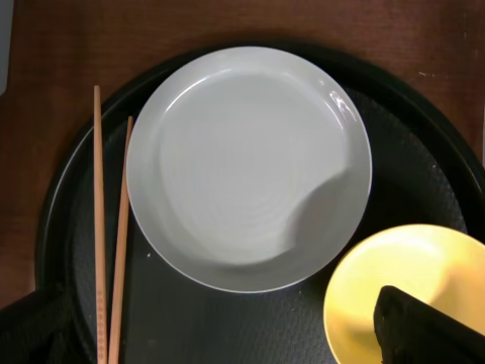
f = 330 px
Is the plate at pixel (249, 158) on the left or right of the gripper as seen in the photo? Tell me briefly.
Right, judging by the image.
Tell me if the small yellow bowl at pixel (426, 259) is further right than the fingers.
yes
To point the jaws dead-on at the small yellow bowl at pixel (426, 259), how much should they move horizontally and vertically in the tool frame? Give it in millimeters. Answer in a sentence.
It's 154 mm right and 84 mm down in the gripper's frame.
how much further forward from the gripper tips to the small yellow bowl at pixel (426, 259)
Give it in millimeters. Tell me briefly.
The small yellow bowl at pixel (426, 259): 128 mm.
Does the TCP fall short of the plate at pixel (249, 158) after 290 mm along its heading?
no
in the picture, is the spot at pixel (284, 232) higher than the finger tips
Yes.
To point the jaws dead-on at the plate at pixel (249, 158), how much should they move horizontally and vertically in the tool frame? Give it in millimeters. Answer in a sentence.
The alignment correction needed for the plate at pixel (249, 158) in the end effector's frame is 22 mm right and 23 mm down.
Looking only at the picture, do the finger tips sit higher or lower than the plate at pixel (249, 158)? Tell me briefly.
The finger tips are lower in the picture.
